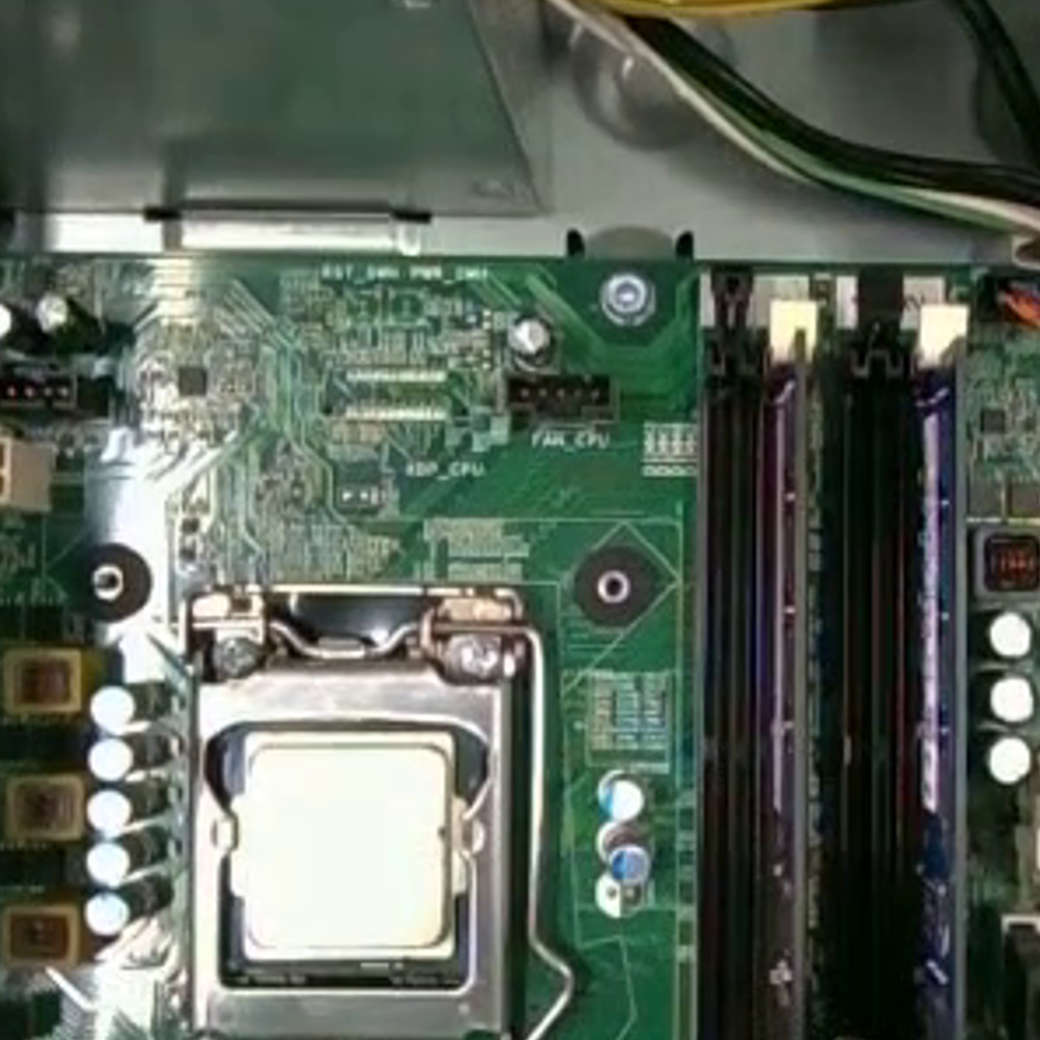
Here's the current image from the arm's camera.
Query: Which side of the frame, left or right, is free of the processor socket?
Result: Right
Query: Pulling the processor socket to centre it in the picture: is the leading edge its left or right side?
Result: Right
